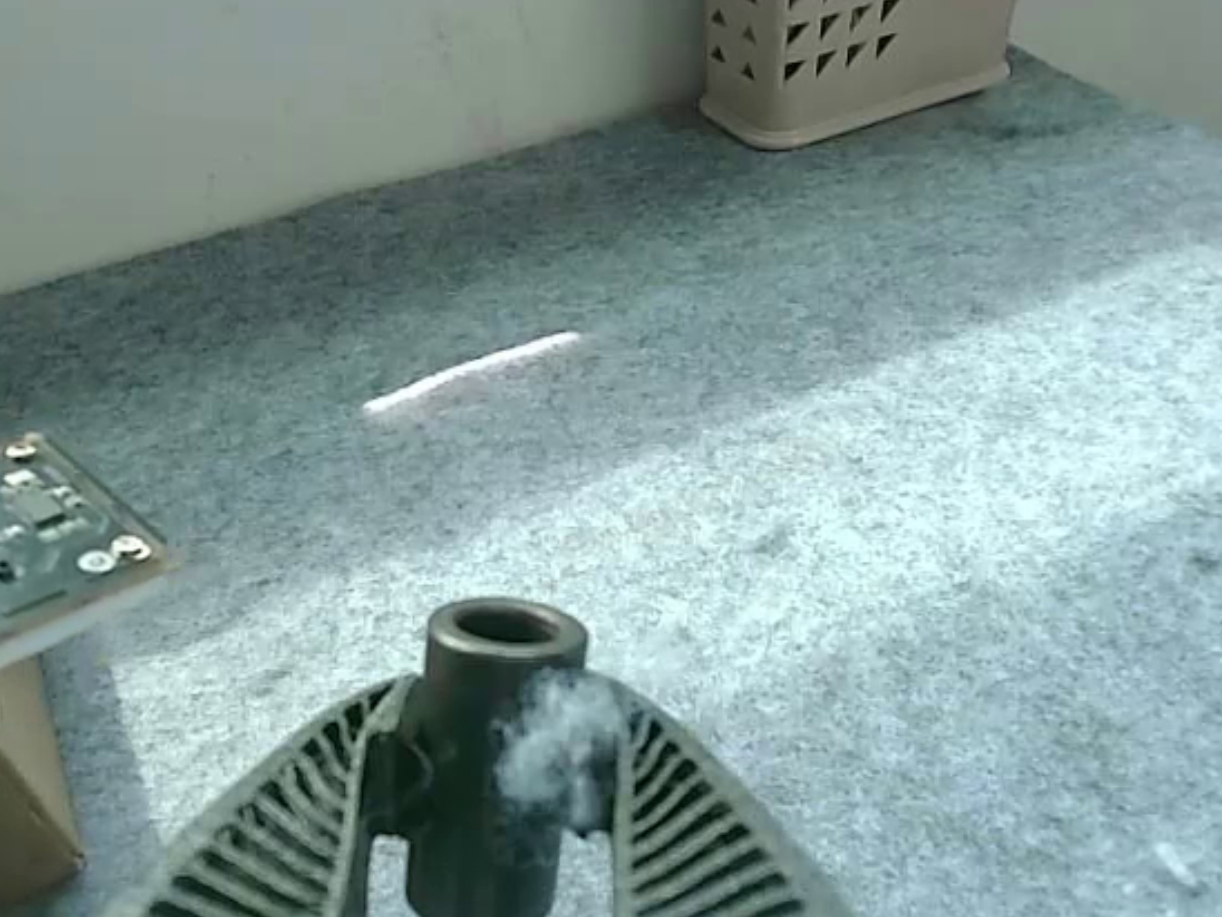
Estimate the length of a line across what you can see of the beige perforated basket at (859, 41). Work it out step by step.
True size ≈ 14.1 cm
Edges: (705, 61), (1004, 61)
Apparent size = 1004 - 705 = 299 px
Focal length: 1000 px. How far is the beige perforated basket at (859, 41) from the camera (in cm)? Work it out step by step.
Depth = focal length * true size / apparent size = 1000 * 14.1 / 299 = 47.2 cm
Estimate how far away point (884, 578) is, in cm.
27.5
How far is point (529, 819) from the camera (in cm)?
10.9
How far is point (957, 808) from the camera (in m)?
0.226
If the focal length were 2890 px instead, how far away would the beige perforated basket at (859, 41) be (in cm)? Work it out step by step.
Depth = focal length * true size / apparent size = 2890 * 14.1 / 299 = 136.3 cm
